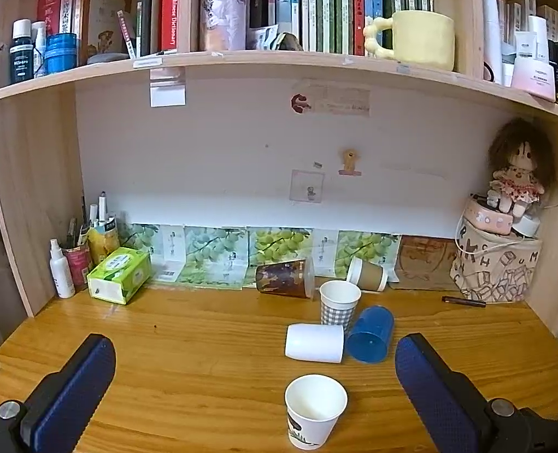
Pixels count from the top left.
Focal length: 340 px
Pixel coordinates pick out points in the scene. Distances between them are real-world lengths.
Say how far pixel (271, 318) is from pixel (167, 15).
approx. 563 mm
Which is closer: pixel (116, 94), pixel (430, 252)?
pixel (116, 94)
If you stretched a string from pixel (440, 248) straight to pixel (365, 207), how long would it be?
approx. 225 mm
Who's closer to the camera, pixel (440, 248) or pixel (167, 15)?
pixel (167, 15)
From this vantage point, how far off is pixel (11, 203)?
approx. 460 mm
